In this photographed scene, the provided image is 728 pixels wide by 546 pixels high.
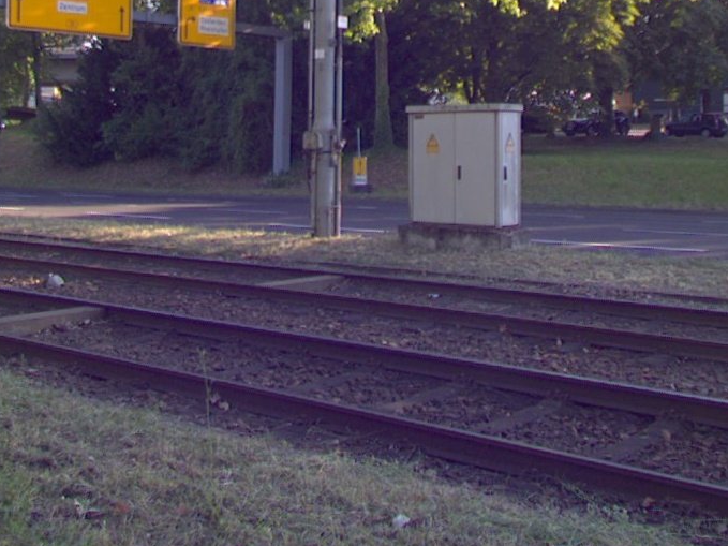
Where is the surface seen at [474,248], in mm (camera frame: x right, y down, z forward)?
(1322, -297, 13080)

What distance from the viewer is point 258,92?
4204 centimetres

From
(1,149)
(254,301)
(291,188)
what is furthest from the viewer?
(1,149)

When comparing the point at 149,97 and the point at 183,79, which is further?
the point at 183,79

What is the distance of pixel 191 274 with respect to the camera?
531 inches

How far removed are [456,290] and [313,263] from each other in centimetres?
270

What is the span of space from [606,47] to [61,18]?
21.4 metres

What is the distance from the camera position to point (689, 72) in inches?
2129

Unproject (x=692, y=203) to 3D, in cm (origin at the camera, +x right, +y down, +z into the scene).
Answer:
(879, -186, 2926)

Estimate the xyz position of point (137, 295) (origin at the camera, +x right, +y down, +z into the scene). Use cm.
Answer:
(-241, 23, 1139)

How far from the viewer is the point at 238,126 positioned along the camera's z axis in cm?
4222

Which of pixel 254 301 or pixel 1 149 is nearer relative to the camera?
pixel 254 301

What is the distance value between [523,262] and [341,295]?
7.27ft

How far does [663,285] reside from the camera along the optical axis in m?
10.9

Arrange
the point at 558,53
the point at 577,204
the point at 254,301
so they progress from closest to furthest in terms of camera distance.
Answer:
the point at 254,301, the point at 577,204, the point at 558,53

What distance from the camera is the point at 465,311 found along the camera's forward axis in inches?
411

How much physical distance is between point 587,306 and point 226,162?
3432 cm

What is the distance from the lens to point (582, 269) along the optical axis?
1186 centimetres

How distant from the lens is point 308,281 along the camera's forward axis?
1249 centimetres

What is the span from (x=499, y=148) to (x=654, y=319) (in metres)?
3.71

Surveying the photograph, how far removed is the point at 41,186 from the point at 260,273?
3909cm

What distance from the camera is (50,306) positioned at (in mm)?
9940
